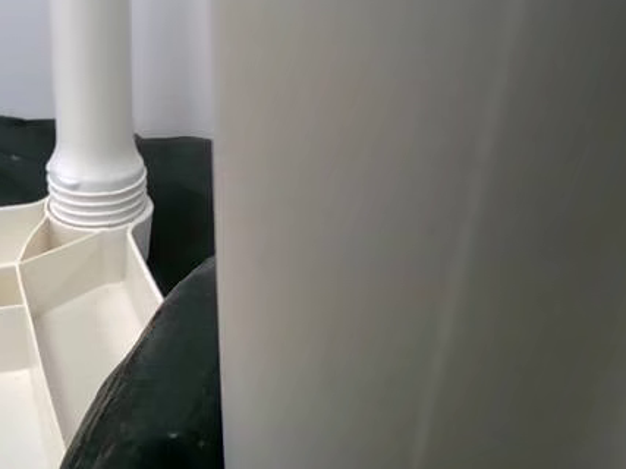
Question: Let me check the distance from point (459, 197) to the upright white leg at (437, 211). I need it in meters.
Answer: 0.002 meters

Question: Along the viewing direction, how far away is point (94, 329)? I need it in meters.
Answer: 0.356 meters

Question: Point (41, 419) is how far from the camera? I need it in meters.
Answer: 0.285 meters

